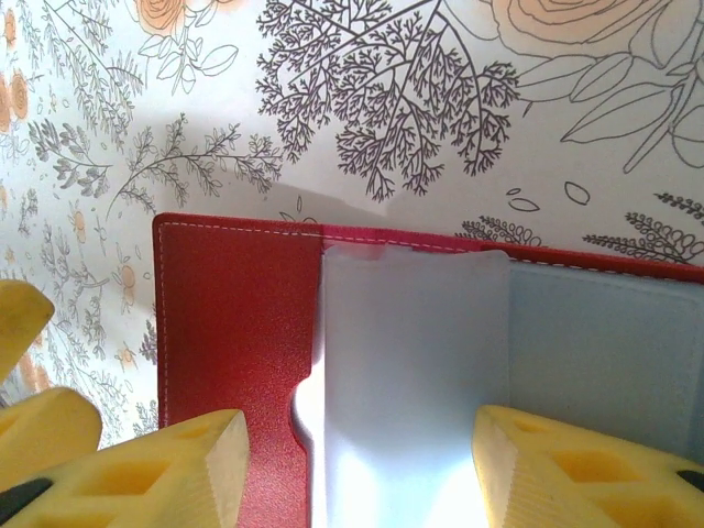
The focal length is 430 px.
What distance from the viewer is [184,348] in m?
0.14

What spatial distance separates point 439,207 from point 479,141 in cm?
1.7

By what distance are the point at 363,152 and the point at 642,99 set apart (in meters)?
0.06

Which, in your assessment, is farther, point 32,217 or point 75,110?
point 32,217

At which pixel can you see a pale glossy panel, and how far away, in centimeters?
(413, 363), 9.5 centimeters

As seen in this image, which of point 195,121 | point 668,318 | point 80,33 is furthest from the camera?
point 80,33

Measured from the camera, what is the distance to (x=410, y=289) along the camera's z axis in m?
0.09

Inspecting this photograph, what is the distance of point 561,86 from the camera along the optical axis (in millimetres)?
82

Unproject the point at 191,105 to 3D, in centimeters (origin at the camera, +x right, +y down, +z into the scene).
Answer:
(-6.0, -5.8, 15.6)

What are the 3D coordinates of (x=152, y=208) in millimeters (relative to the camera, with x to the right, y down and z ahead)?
(-87, -24, 183)

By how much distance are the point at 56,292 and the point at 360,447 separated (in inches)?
10.18

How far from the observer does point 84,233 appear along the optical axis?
0.764 ft

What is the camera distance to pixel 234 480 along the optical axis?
0.09 m

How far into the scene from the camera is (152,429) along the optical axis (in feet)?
0.70

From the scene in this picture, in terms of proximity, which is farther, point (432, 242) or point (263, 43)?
point (263, 43)

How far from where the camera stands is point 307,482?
12.4 centimetres

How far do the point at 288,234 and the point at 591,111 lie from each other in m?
0.08

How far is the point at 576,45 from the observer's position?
79 millimetres
